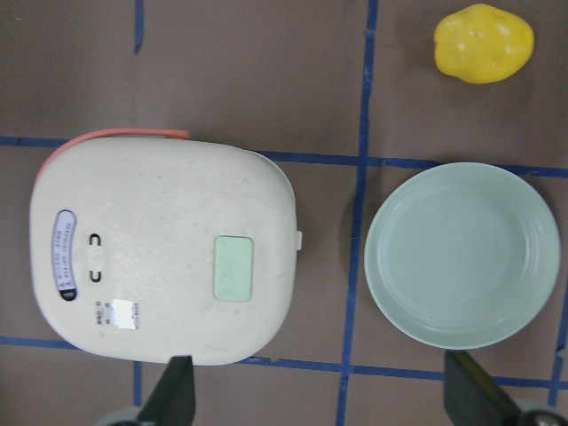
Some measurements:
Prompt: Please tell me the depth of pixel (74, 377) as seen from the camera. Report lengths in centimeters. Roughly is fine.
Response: 49cm.

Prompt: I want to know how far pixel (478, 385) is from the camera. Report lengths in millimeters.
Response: 122mm.

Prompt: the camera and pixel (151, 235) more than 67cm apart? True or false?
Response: False.

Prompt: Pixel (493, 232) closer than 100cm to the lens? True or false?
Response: True.

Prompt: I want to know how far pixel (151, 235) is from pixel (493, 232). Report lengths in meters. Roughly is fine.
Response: 0.35m.

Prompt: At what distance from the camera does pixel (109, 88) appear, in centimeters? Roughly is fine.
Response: 44cm.

